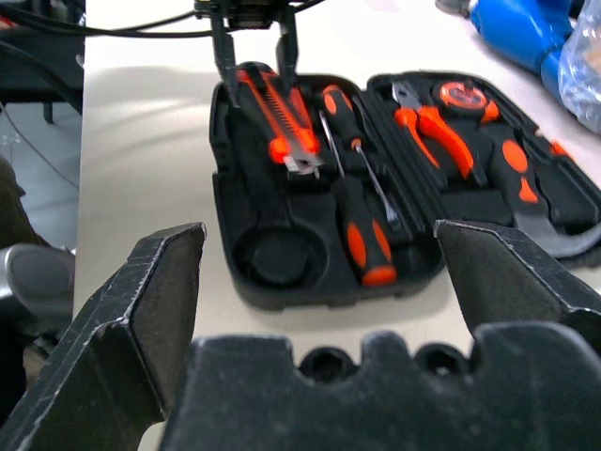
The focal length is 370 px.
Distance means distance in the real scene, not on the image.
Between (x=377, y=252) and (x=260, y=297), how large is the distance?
7.1cm

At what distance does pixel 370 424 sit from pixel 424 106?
13.12 inches

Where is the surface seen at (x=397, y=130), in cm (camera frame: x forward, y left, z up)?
(29.7, -8.0, 7.5)

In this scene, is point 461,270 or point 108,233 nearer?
point 461,270

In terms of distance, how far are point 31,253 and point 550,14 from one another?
0.60 m

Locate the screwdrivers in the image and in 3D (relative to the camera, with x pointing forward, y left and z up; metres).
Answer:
[362,207], at (0.239, -0.042, 0.011)

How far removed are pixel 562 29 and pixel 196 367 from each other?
1.705 ft

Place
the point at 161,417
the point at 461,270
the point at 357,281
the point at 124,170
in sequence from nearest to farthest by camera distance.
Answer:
the point at 161,417, the point at 461,270, the point at 357,281, the point at 124,170

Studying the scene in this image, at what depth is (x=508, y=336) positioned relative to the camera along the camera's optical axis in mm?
50

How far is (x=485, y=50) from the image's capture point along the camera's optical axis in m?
0.48

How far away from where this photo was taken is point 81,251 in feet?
0.76

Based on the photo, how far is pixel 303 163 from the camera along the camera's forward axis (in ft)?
0.84

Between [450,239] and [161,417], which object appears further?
[450,239]

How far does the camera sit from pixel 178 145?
303 mm

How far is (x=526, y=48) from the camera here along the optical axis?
41.5cm

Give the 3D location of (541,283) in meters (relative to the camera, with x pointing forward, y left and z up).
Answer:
(0.062, -0.041, -0.010)

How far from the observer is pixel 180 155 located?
0.967 feet

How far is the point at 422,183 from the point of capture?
0.842 feet
